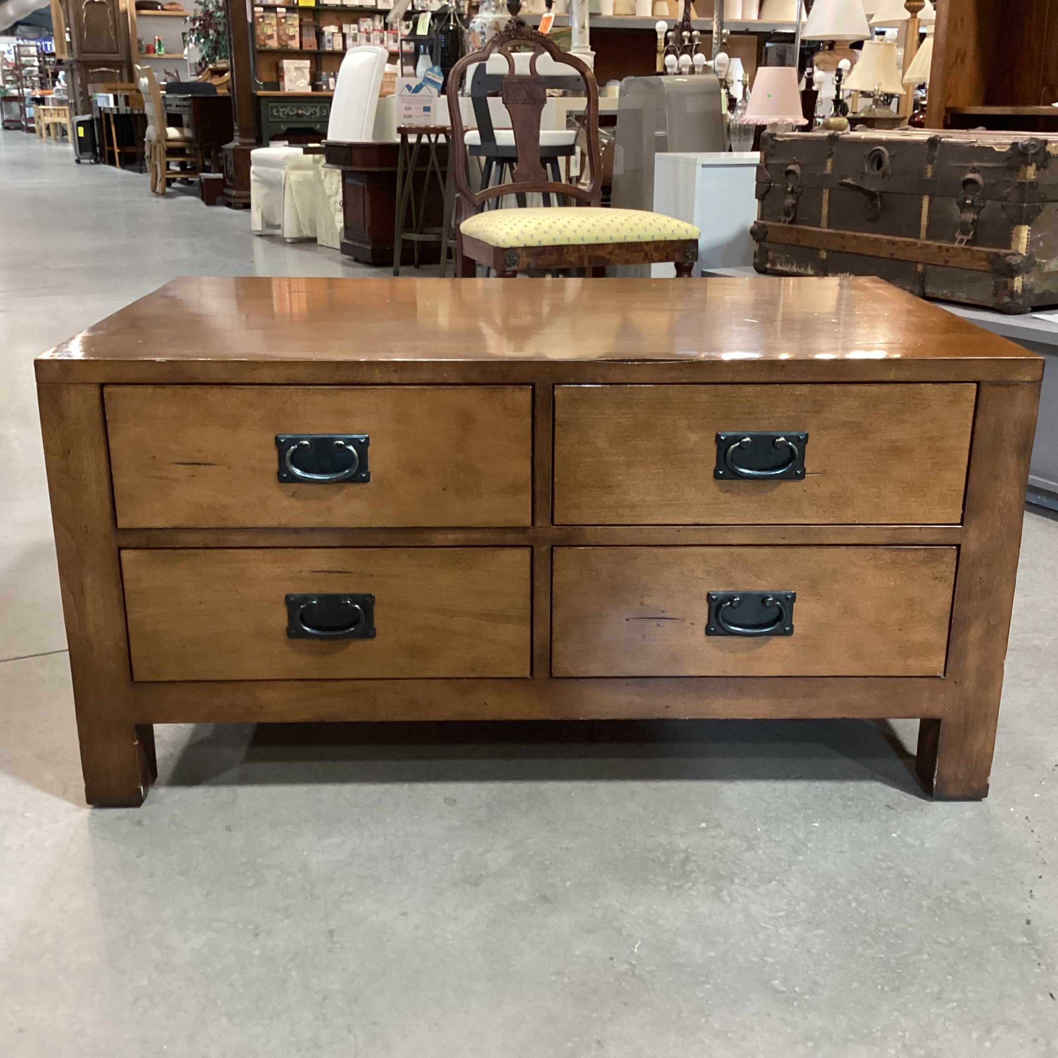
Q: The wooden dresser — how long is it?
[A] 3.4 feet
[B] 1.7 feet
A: A
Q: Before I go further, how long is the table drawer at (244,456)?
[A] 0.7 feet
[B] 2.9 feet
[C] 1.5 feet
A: C
